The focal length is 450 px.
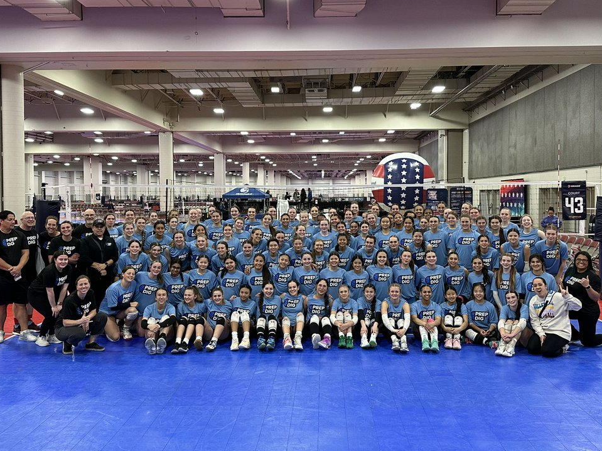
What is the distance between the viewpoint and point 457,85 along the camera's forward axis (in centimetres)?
1866

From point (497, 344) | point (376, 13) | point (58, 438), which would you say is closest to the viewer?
point (58, 438)

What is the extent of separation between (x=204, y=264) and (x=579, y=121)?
12.8 m

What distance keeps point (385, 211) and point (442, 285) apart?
5.20 m

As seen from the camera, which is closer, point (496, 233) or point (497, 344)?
point (497, 344)

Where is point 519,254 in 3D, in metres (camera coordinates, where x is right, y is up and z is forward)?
(3.72, -0.49, 7.71)

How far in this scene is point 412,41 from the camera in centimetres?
1105

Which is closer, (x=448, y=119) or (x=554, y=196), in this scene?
(x=554, y=196)

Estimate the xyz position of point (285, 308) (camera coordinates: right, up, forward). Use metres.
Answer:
(-0.24, -1.35, 7.44)

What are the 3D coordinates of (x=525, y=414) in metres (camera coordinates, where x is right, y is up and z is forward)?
(2.36, -1.99, 4.81)

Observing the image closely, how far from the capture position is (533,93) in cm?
1682

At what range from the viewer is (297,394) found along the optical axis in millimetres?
5304

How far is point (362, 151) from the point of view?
3127 centimetres

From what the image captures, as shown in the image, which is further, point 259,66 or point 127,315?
point 259,66

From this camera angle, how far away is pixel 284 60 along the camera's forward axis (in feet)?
38.9

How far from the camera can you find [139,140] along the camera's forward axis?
2979 cm

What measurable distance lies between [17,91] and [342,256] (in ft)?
32.3

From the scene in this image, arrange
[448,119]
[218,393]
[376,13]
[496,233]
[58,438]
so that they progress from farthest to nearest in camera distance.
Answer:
[448,119]
[376,13]
[496,233]
[218,393]
[58,438]

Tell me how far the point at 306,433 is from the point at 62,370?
3.72 m

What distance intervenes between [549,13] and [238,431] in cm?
1168

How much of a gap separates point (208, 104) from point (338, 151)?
11.8 meters

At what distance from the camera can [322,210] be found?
14576mm

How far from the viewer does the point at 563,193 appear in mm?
10858
